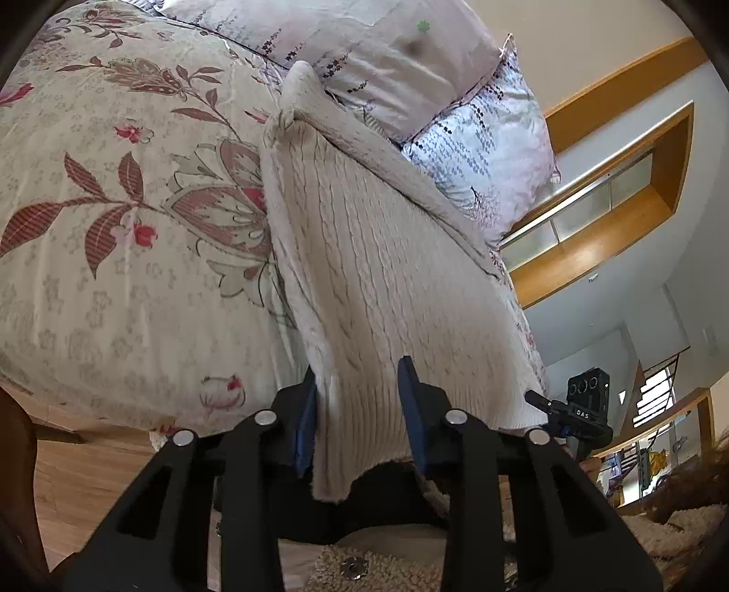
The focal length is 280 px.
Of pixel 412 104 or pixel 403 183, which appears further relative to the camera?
pixel 412 104

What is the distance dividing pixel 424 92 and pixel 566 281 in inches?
68.68

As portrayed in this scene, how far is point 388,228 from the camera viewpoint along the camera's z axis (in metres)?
0.253

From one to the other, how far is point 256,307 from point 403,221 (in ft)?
0.684

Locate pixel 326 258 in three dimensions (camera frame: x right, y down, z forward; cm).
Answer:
(-2.2, -2.3, 16.5)

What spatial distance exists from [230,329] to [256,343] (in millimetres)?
13

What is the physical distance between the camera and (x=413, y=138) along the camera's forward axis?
49.2 cm

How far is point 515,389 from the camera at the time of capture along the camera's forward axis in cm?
32.9

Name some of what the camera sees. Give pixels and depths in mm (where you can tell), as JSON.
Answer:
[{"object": "cream cable-knit sweater", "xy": [365, 255]}, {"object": "floral duvet", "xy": [114, 205]}, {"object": "quilt", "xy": [114, 237]}, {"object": "pillows", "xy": [410, 59], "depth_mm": 321}]

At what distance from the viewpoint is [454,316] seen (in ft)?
0.887

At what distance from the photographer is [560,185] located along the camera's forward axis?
2.595 ft

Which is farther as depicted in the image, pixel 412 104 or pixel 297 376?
pixel 412 104

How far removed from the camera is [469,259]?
45.2 cm

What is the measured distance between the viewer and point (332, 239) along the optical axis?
0.181 m

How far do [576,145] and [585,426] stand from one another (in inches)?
34.03

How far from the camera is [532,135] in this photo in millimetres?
520

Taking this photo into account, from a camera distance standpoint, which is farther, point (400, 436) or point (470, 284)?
point (470, 284)

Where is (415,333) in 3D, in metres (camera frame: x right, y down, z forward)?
(0.038, 0.026, 0.200)
